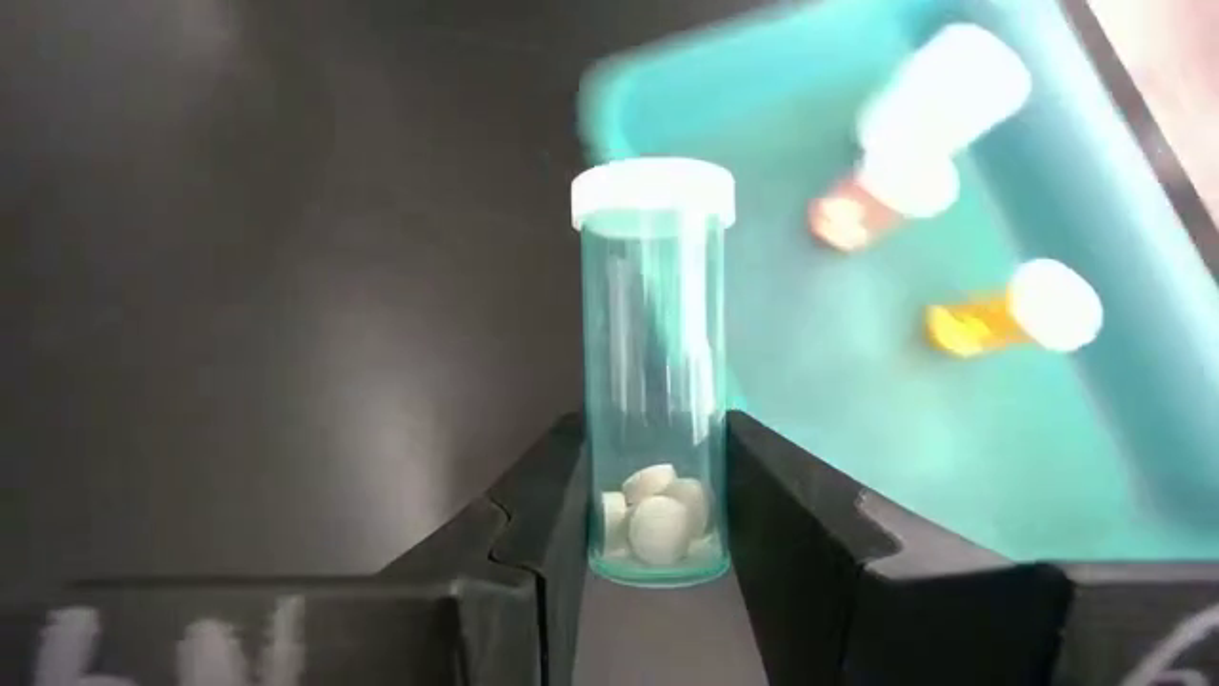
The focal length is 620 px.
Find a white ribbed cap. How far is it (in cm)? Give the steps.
Pixel: (1056, 302)
Edge pixels: (1018, 269), (1091, 341)
Size in pixels = √((1091 − 1018)² + (341 − 269)²) = 103 px
Real size ≈ 3.6 cm
Distance = focal length × real size / size in pixels = 620 × 3.6 / 103 = 21.7 cm
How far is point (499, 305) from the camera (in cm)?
26.8
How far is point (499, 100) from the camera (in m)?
0.283
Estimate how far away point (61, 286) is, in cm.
25.2
